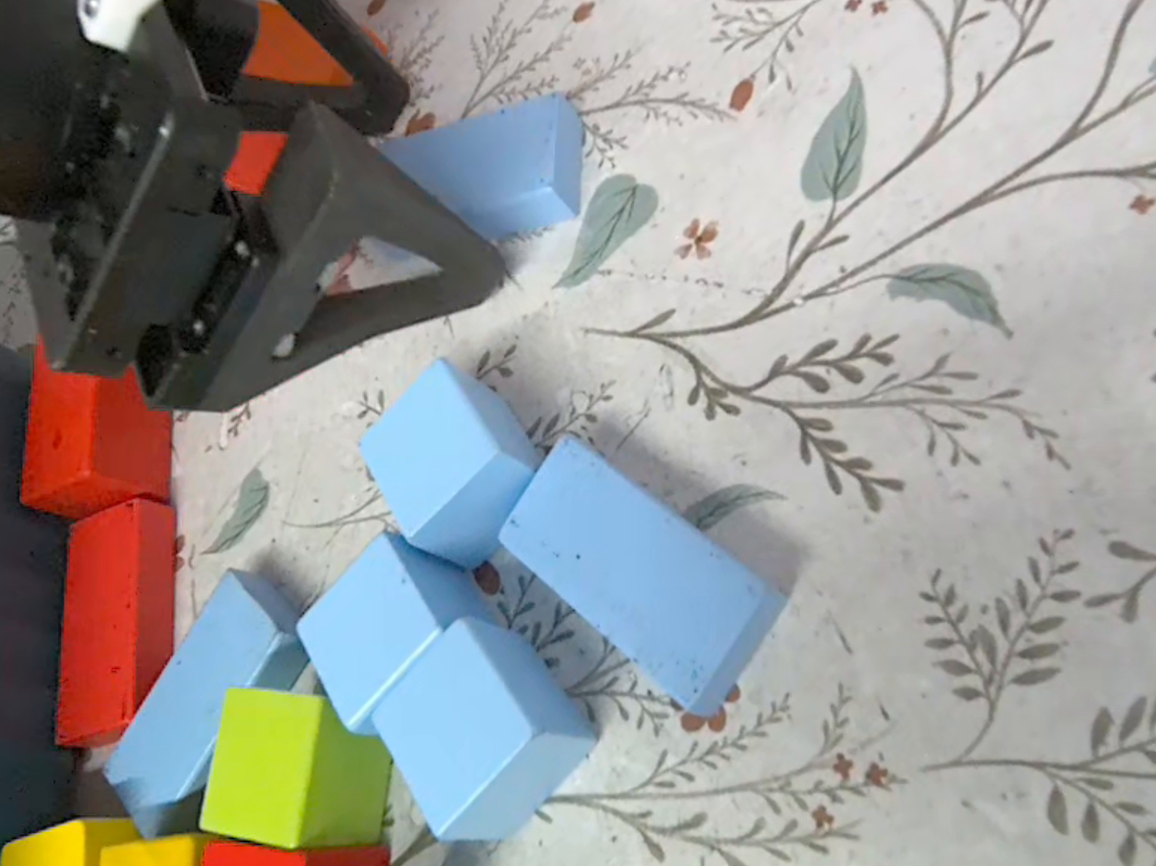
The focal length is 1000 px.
- How long does the blue block at x=595, y=537 measure from end to end?
- ~6.1 cm
